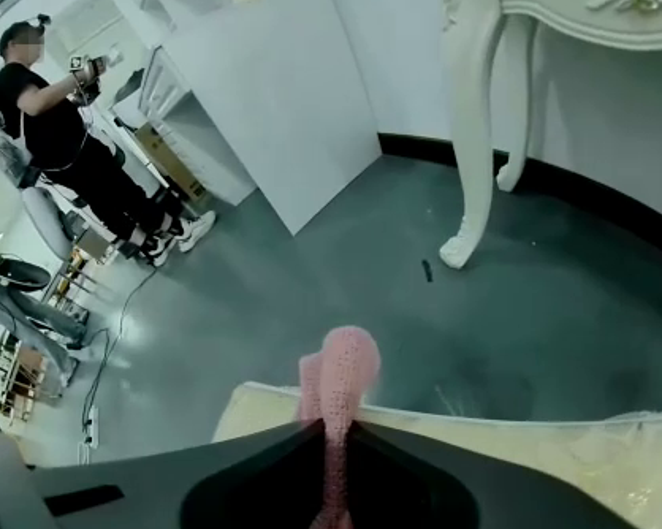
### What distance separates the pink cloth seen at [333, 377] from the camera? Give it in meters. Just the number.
0.099

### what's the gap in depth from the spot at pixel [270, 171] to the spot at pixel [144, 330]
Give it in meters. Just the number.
0.259

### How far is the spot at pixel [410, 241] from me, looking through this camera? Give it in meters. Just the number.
0.719

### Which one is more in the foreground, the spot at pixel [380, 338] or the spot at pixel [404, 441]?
spot at pixel [404, 441]

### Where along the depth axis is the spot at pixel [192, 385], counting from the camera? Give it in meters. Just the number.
0.713

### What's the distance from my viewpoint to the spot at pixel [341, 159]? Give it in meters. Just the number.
0.962

